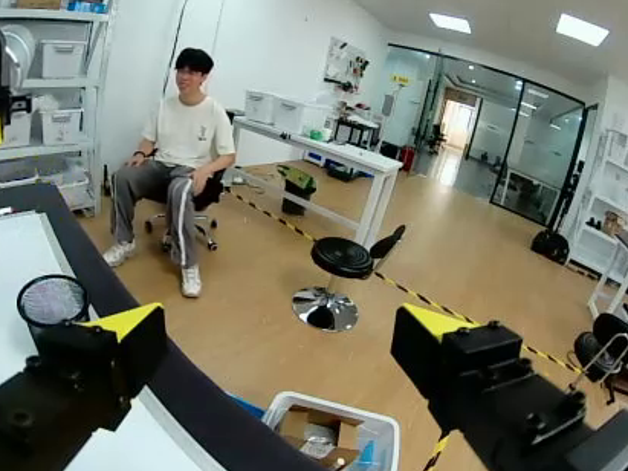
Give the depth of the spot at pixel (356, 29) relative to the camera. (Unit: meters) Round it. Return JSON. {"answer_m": 4.5}
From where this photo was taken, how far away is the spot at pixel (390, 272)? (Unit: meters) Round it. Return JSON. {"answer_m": 2.3}
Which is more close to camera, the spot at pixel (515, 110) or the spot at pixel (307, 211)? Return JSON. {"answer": "spot at pixel (307, 211)"}
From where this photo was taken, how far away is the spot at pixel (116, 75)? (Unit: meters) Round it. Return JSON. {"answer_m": 2.0}
